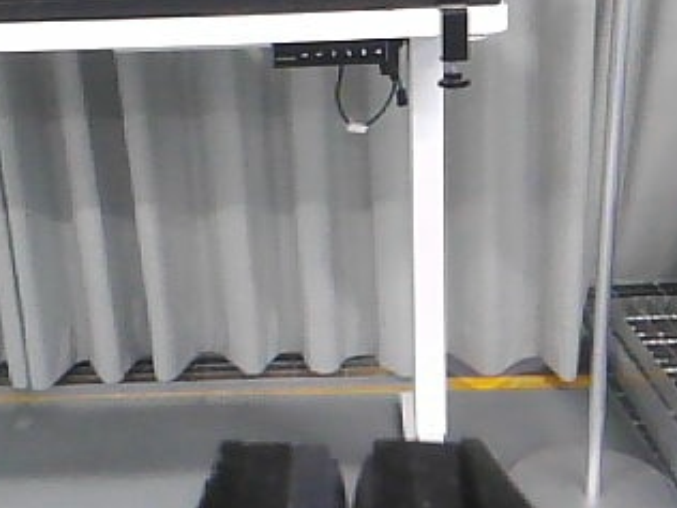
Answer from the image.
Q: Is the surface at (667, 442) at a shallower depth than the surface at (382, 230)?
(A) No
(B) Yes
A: B
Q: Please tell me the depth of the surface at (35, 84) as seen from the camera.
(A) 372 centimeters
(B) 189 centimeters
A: B
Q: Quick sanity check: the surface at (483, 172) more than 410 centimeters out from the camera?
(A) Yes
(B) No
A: B
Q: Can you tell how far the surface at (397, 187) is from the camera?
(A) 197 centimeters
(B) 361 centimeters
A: A
